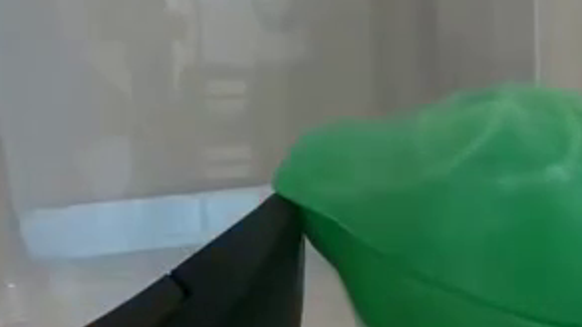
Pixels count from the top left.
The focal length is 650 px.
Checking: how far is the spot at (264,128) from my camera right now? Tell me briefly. About 15.1 centimetres from the camera.
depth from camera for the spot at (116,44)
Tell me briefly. Maybe 15.1 centimetres.
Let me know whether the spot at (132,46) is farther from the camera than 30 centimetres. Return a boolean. False
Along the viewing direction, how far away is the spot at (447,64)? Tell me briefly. Around 14.3 centimetres.
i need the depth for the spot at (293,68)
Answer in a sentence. I'd estimate 14.7 centimetres.
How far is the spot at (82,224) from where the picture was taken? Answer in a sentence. The camera is 16.1 centimetres from the spot at (82,224).
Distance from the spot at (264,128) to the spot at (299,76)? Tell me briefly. Roughly 1.4 centimetres.
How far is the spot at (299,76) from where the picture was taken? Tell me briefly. Depth: 14.7 centimetres.
